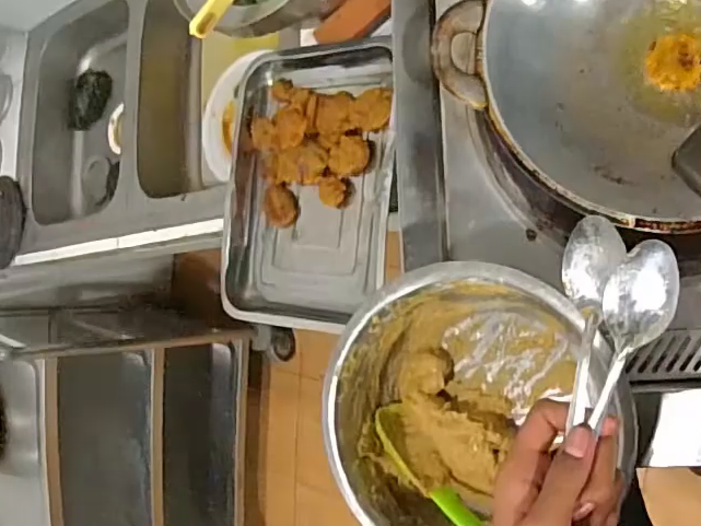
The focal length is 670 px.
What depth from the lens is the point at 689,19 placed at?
541 mm

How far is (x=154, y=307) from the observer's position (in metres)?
1.684

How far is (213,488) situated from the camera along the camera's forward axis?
1566 mm

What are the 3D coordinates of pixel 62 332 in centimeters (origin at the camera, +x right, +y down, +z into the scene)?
(-69.3, 16.1, 149.2)

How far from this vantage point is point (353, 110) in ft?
2.632

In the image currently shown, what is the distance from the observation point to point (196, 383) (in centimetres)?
163.2

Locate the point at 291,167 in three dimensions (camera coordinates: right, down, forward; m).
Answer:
(-0.077, -0.121, 0.851)

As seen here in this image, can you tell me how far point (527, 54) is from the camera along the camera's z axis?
0.600 metres

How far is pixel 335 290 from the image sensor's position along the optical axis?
85.6 centimetres

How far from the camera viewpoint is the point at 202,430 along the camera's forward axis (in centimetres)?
160.4

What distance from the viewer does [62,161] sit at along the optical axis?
51.19 inches
